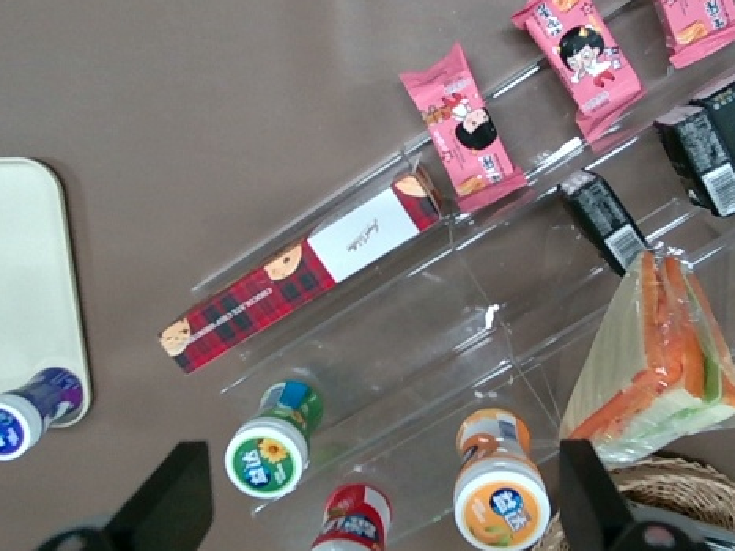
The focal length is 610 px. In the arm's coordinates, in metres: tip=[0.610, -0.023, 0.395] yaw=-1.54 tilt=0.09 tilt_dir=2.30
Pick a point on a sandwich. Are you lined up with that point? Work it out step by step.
Sandwich: at (658, 383)
Going straight down, the gripper lands at: (448, 217)
Gap right in the image ≈ 0.117 m
Gap up in the image ≈ -0.054 m
Image right, in the arm's axes = (cos(yaw), sin(yaw)) = (cos(-1.54), sin(-1.54)) = (0.031, -1.000)
Image up, in the arm's axes = (-sin(yaw), cos(yaw)) = (1.000, 0.031)
Move = gap right · image right + gap up · image up = 0.117 · (0.031, -1.000) + (-0.054) · (1.000, 0.031) = (-0.050, -0.119) m
Target = tip + move = (0.610, -0.023) + (-0.050, -0.119) = (0.560, -0.142) m
Distance to move = √((-0.050)² + (-0.119)²) = 0.129 m
Lined up (within 0.02 m)? 0.129 ≥ 0.02, so no
